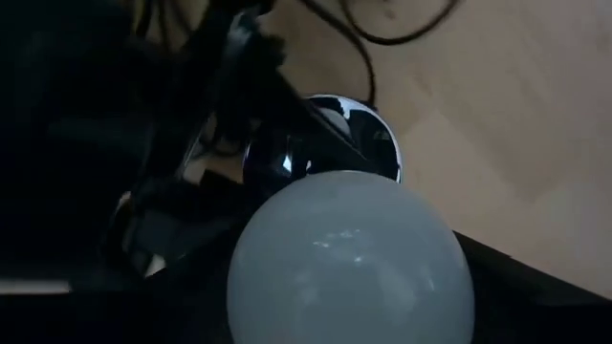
Query: Which of the two, pixel (320, 182) or pixel (574, 191), is further from the camera?
A) pixel (574, 191)
B) pixel (320, 182)
Result: A)
Query: Which is closer to where the photo was taken from, pixel (495, 191) or pixel (535, 288)?
A) pixel (495, 191)
B) pixel (535, 288)
Result: B)
Query: What's the camera's distance to pixel (517, 97)?
A) 192 millimeters
B) 400 millimeters
Result: A)
Query: Tell me if pixel (431, 199) is farther away than pixel (288, 225).
A) No
B) Yes
Result: B)
